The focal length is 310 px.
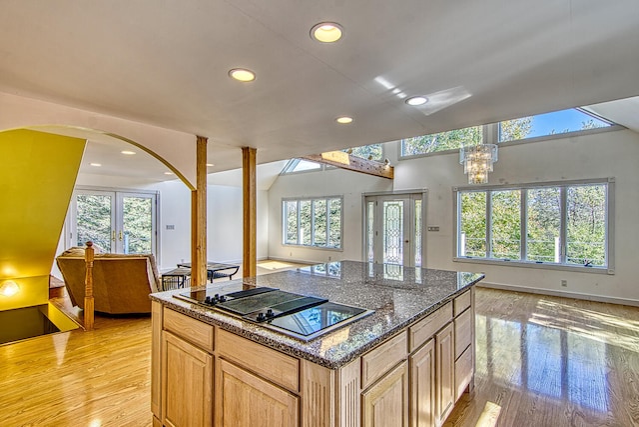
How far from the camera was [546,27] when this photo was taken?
60.5 inches

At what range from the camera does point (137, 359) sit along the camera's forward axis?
3014mm

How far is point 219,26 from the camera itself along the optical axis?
1.53m

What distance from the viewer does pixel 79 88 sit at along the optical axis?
2.25 metres

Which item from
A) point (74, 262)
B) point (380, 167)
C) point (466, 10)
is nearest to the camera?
point (466, 10)

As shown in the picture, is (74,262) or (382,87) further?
(74,262)

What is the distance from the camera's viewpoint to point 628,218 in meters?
4.80

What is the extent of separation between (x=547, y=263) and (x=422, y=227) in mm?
2324

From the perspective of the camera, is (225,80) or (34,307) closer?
(225,80)

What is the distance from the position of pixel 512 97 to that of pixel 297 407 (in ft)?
8.39

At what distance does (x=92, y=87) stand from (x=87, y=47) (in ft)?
2.05

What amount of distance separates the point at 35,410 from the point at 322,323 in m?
2.34

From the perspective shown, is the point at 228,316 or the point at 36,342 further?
the point at 36,342

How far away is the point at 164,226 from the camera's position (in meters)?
7.91

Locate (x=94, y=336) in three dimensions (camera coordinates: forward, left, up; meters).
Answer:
(3.57, 2.56, -1.40)

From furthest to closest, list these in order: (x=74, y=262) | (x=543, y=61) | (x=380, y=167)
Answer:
(x=380, y=167) → (x=74, y=262) → (x=543, y=61)

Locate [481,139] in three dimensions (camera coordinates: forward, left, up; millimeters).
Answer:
(6277, -3248, 1479)

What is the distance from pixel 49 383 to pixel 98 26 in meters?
2.75

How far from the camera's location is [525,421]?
6.91 feet

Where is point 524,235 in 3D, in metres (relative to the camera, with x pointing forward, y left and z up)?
(5.73, -3.75, -0.40)

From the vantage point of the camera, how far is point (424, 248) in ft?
22.7

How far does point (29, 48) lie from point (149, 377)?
2482mm

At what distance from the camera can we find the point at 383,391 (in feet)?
4.35
